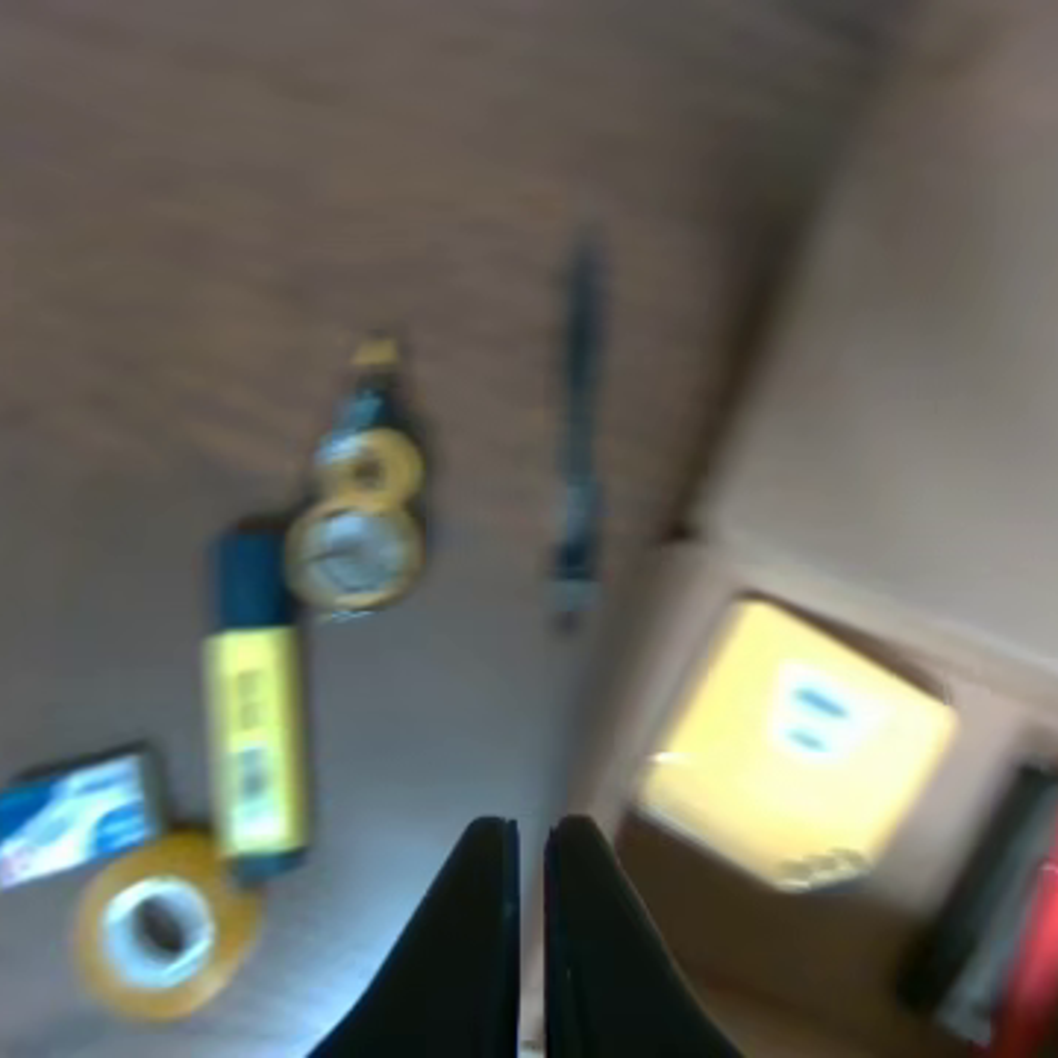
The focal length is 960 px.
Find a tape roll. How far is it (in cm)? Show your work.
Pixel: (163, 912)
Edges: (88, 988), (229, 877)
Size in the image = √((229 - 88)² + (988 - 877)²) = 179 px
Actual size ≈ 5.9 cm
Distance = focal length × actual size / size in the image = 960 × 5.9 / 179 = 31.6 cm
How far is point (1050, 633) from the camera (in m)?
0.234
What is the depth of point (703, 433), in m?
0.337
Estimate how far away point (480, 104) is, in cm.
34.5
